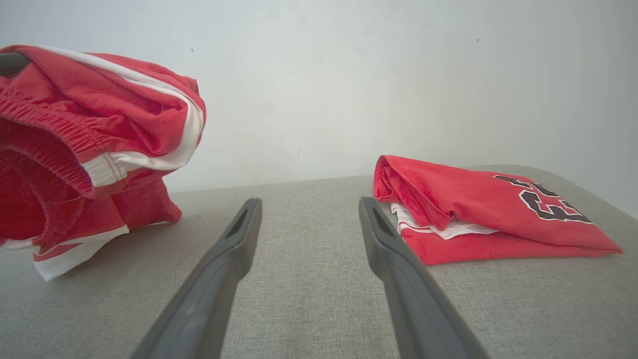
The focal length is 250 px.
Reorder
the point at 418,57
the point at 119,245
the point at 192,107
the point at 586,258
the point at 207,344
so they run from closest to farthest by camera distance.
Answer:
the point at 207,344, the point at 192,107, the point at 586,258, the point at 119,245, the point at 418,57

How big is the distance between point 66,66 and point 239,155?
16.54 inches

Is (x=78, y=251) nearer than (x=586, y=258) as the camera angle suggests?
No

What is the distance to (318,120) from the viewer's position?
53.6cm

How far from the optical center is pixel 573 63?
44.8 cm

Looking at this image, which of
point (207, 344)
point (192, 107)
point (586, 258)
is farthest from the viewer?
point (586, 258)

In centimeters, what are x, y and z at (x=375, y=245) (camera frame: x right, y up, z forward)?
(1.9, -2.3, 8.5)

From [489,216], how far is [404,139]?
0.34 meters

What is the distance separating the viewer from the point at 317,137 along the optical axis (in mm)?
553

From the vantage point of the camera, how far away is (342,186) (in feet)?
1.28

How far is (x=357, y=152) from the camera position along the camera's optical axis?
564mm

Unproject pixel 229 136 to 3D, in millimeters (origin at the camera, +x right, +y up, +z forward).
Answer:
(-205, 93, 560)

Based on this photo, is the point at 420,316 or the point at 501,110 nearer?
the point at 420,316

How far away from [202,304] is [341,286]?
0.17 metres

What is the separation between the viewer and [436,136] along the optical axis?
0.54 meters

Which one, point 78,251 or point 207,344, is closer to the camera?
point 207,344

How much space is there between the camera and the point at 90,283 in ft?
0.80

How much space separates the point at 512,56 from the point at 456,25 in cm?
12.9

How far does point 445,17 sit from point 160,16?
540mm

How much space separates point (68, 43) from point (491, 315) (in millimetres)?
829

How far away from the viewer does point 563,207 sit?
0.26 metres

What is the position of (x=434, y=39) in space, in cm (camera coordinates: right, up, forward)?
(21.8, 25.8, 45.4)

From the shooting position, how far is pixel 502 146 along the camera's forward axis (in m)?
0.54
